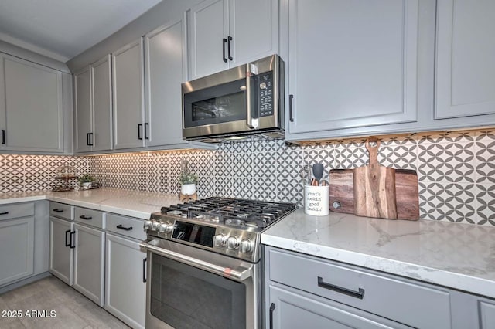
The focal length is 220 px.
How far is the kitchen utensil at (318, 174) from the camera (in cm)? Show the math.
Opposite edges: (318, 163), (318, 184)
Real span ~ 12.9 cm
Span in pixels = 184 - 163 = 21 px
Distance from the camera = focal length * real span / span in pixels = 220 * 12.9 / 21 = 135.1 cm
